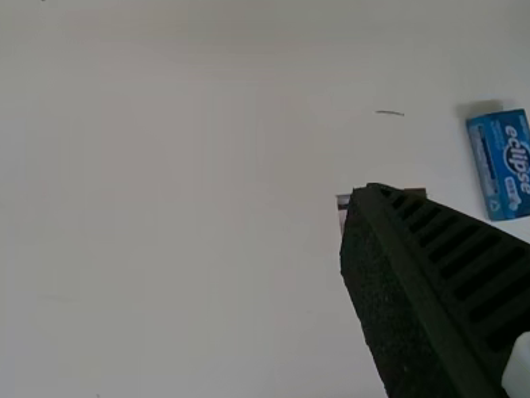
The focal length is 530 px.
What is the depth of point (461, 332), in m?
0.073
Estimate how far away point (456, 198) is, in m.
0.382
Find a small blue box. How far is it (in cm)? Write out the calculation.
Location: (502, 141)
Edge pixels: (493, 113), (521, 216)
Size in pixels = sqrt((521 - 493)^2 + (216 - 113)^2) = 107 px
Actual size ≈ 7.4 cm
Depth = focal length * actual size / size in pixels = 530 * 7.4 / 107 = 36.7 cm
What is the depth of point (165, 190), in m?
0.343
